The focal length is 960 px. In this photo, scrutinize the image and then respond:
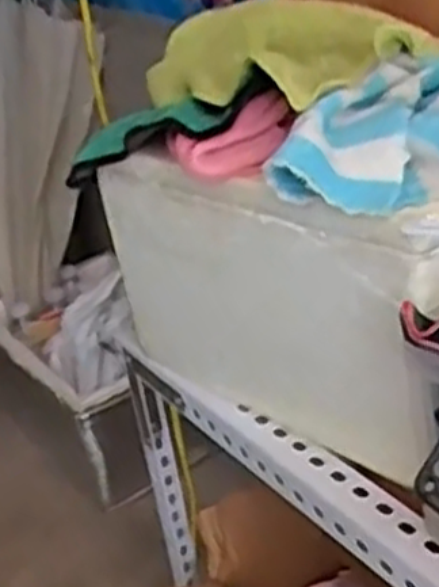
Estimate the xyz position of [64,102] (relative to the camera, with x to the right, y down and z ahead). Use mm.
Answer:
(-265, -325, 1689)

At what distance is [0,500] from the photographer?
5.305ft

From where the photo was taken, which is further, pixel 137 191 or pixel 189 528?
pixel 189 528

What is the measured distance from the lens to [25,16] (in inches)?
68.81

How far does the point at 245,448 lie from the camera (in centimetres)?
77.0

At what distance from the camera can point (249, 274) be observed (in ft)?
2.41

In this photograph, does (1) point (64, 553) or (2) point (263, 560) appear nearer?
(2) point (263, 560)

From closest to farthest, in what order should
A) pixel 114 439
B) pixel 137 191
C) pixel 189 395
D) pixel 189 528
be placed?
pixel 137 191
pixel 189 395
pixel 189 528
pixel 114 439

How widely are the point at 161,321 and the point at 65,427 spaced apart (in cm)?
84.9

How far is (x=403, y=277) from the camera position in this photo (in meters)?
0.56

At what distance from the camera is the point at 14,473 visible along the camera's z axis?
1.66 m

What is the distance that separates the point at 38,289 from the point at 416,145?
1.17 metres

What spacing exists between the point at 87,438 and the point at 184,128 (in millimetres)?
888

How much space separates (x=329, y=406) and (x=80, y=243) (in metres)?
1.20

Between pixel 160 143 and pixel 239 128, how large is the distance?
0.12 m

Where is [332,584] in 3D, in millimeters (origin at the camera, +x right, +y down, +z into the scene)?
(136, 351, 1128)

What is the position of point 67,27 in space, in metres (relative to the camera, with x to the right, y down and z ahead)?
(-0.245, -0.425, 1.597)

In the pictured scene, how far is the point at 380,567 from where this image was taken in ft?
2.08

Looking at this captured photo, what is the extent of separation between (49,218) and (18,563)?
0.58 meters

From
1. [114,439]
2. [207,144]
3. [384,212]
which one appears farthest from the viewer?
[114,439]

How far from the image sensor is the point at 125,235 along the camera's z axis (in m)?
0.83

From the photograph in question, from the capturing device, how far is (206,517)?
109.1cm

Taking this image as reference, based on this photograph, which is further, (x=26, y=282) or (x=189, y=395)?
(x=26, y=282)
